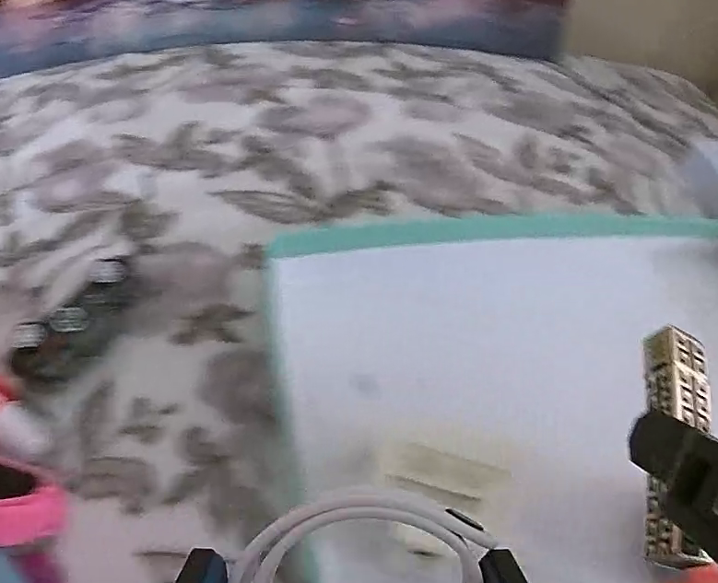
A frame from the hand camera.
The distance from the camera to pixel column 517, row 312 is 26.6 cm.
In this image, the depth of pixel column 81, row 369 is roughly 23.0 cm.
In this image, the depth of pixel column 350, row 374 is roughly 23.7 cm.
